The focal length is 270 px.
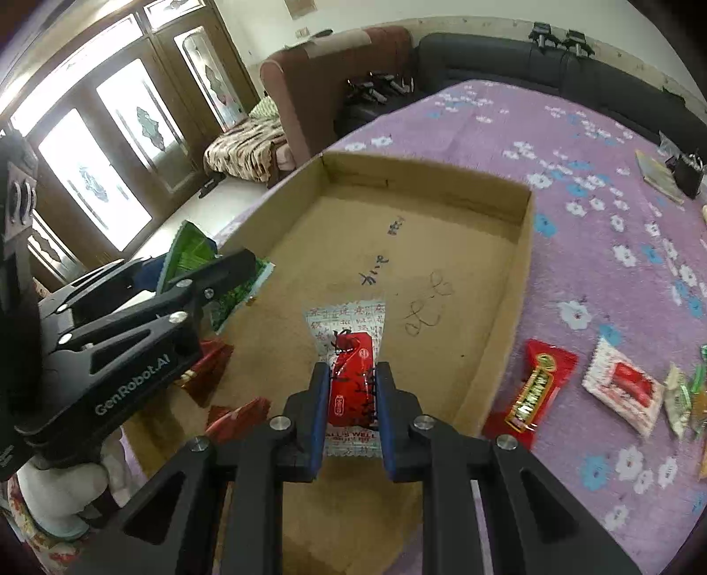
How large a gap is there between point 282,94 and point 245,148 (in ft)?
2.57

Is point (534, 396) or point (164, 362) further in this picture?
point (534, 396)

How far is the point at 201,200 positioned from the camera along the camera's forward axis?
2.21m

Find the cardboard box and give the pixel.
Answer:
(508, 282)

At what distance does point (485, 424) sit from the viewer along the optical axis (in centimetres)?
11.5

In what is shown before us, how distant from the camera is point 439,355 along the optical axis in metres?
0.15

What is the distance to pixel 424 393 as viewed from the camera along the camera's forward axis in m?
0.14

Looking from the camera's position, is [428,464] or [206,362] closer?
[428,464]

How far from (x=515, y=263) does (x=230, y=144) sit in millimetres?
2271

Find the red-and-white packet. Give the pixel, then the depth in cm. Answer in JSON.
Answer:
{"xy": [350, 354], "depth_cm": 11.5}

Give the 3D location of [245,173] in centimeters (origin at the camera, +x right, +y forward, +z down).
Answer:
(-78.4, 172.3, -91.8)

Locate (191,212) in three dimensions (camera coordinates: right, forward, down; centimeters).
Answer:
(-152.2, 214.5, -81.9)

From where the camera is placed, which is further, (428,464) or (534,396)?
(534,396)

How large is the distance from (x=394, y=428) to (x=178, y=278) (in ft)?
0.35

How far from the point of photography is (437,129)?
0.29m

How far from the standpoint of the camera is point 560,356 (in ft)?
0.38

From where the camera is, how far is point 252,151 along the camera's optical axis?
148.6 cm

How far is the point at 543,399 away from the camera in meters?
0.10
